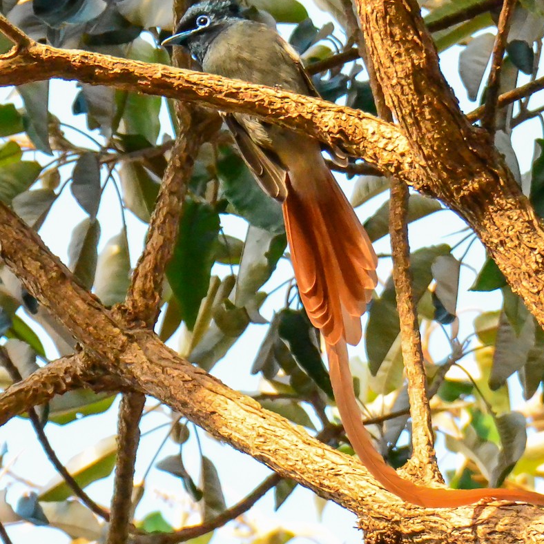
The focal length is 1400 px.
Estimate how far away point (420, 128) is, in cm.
48.1
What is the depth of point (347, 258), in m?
0.612
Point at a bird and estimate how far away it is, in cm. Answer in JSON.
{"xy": [315, 224], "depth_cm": 63.1}
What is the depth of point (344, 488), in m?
0.506
